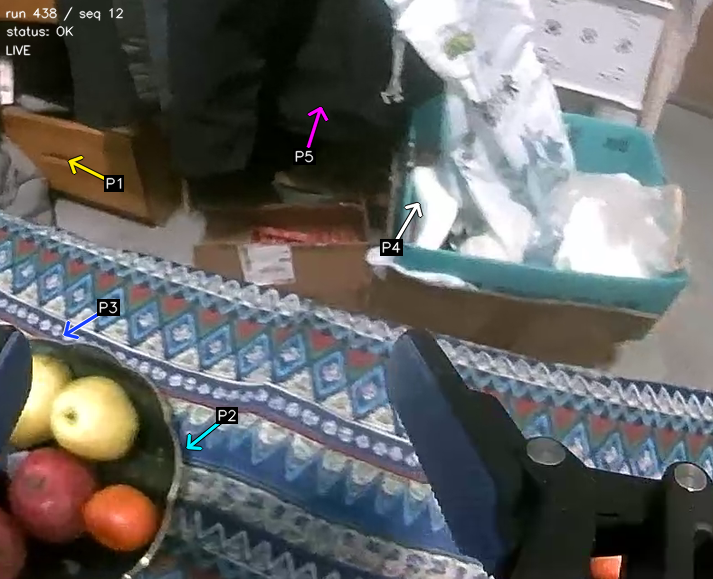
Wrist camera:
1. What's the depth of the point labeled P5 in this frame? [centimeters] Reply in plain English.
I'd estimate 67.4 centimetres.
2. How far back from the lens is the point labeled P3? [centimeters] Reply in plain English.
45.9 centimetres, roughly.
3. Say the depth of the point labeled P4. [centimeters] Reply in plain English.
About 66.2 centimetres from the camera.
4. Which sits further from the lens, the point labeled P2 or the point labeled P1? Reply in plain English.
My answer is the point labeled P1.
